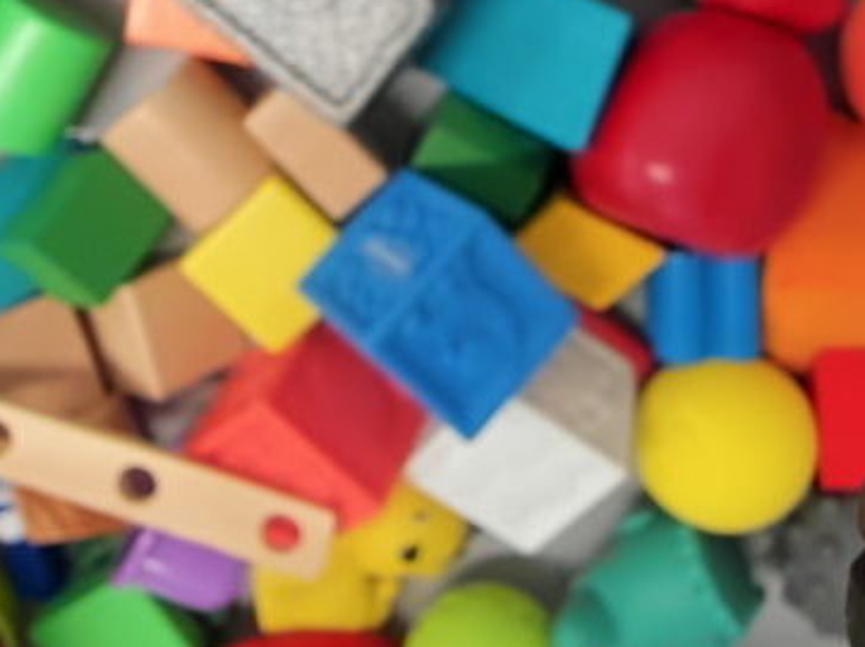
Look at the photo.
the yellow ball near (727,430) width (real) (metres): 0.058
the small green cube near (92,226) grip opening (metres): 0.047
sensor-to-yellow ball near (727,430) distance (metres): 0.399
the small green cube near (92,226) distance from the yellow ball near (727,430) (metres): 0.217
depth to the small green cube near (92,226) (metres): 0.391
